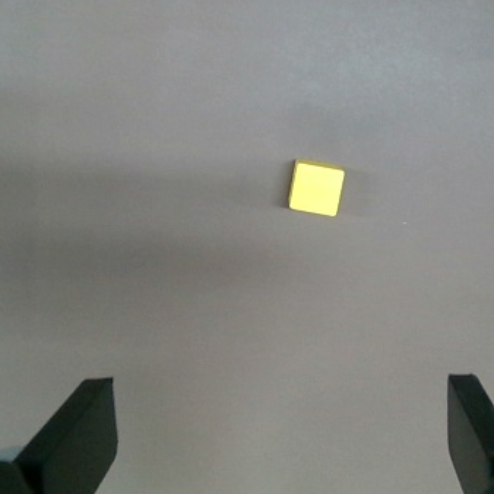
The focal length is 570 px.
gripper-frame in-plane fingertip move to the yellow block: right 1.3 centimeters; up 0.9 centimeters
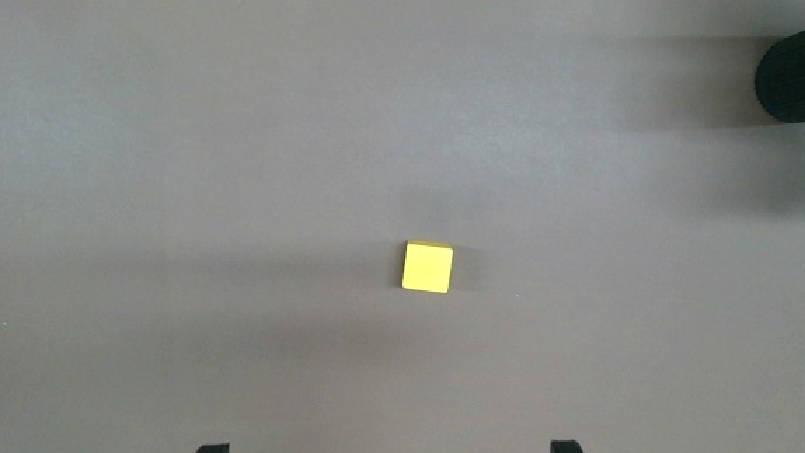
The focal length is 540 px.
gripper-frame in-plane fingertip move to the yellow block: right 1.6 centimeters; up 0.4 centimeters
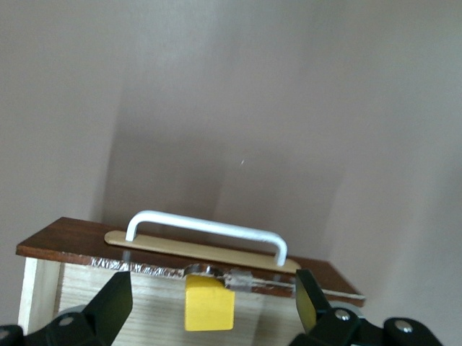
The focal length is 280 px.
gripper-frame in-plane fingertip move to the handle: left 5.8 centimeters; up 0.3 centimeters
